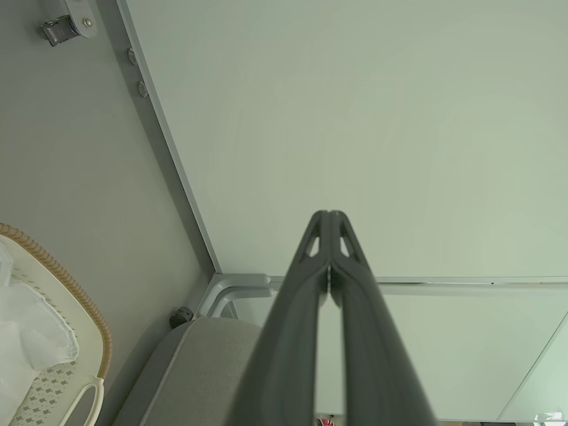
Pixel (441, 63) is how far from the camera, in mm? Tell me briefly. Measured from the camera, pixel (441, 63) is 501 millimeters away.
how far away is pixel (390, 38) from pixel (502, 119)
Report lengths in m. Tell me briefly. The distance separating pixel (502, 119) and pixel (390, 38) is roughly 0.287 meters.
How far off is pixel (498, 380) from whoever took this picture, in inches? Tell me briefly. From the lens, pixel (498, 380) is about 41.8 inches away.
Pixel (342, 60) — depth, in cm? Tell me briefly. The distance between the lens and pixel (342, 60) is 54.6 centimeters.
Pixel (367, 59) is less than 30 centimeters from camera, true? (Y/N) N.
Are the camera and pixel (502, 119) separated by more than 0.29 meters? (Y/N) Y.
